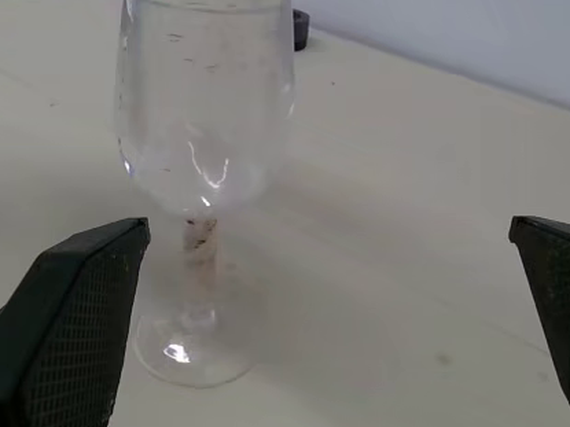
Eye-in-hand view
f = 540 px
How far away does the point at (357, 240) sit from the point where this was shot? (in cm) 37 centimeters
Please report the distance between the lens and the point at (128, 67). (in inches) 7 inches
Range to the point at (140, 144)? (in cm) 19 centimeters
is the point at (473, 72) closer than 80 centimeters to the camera Yes
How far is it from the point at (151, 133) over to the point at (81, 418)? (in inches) 5 inches
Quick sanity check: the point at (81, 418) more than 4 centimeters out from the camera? Yes
